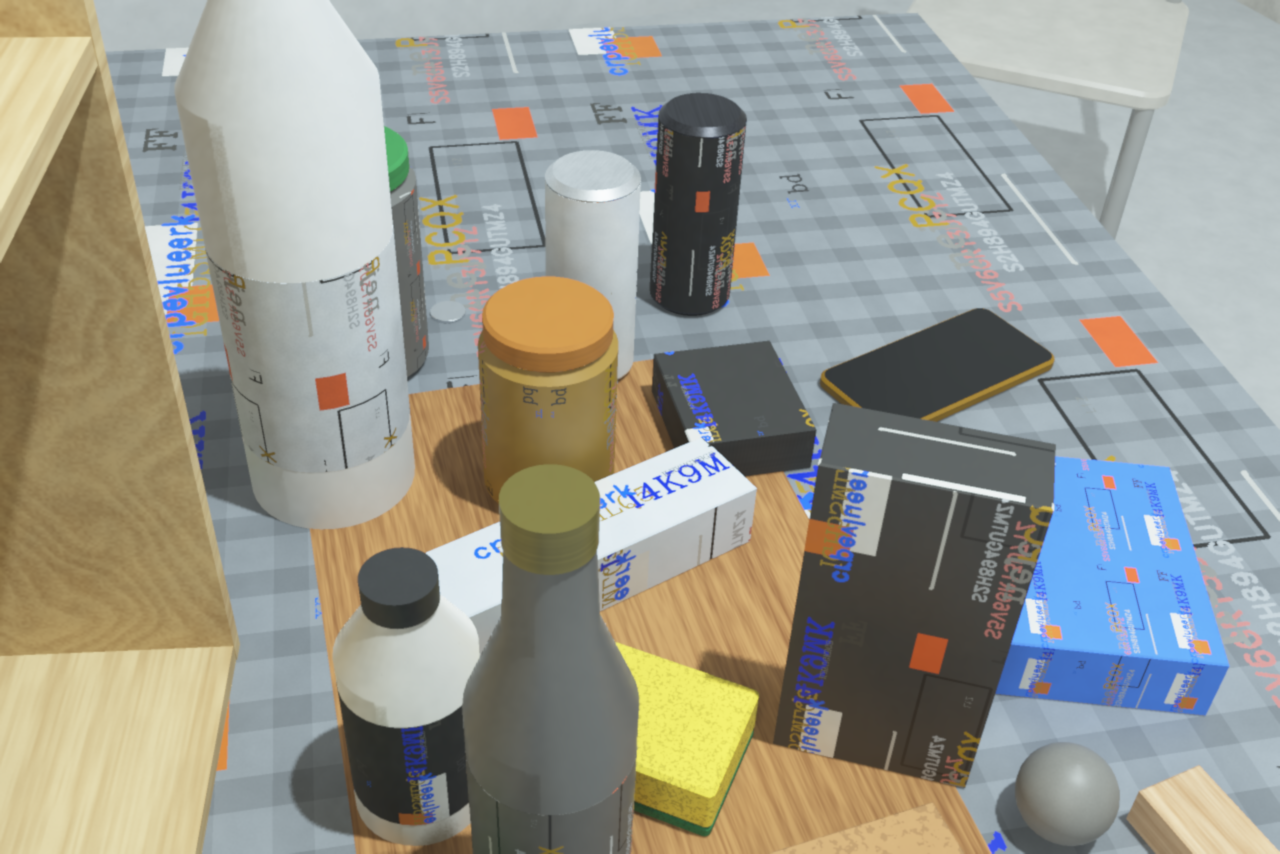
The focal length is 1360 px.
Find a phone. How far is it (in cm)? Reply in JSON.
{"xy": [940, 368], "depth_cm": 82.9}
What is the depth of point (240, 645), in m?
0.651
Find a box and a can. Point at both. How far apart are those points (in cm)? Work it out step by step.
Box: pixel (911, 590), depth ~ 53.6 cm
Can: pixel (696, 202), depth ~ 81.7 cm
Difference in the image plane ~ 21.3 cm
Depth difference = 81.7 - 53.6 = 28.1 cm
Total distance = sqrt(difference in the image plane**2 + depth difference**2) = sqrt(21.3**2 + 28.1**2) = 35.3 cm
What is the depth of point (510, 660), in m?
0.427
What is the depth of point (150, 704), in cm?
61.0
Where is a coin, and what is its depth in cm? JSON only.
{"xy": [448, 312], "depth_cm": 86.5}
